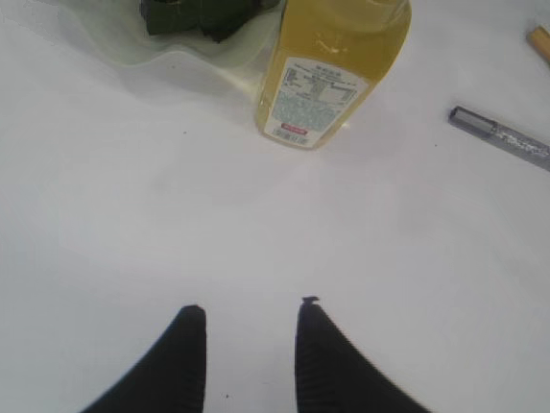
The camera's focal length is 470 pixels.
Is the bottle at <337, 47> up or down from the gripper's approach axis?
Up.
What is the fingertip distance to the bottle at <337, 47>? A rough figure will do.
~15 cm.
